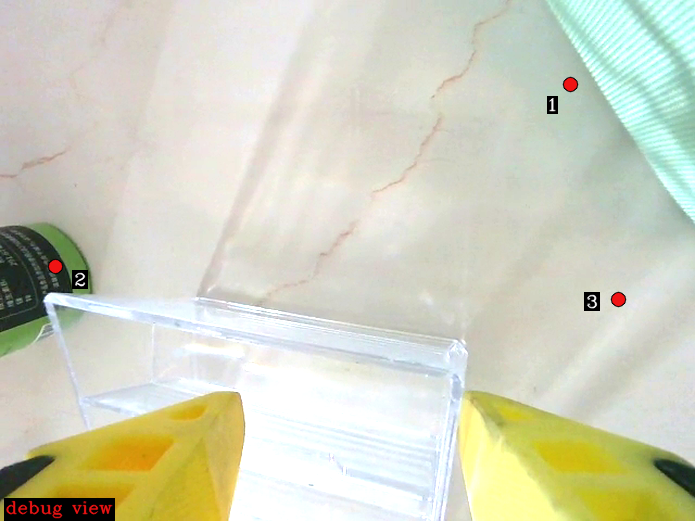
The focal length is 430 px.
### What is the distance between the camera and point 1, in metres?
0.118

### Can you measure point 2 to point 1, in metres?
0.192

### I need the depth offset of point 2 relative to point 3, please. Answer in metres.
0.042

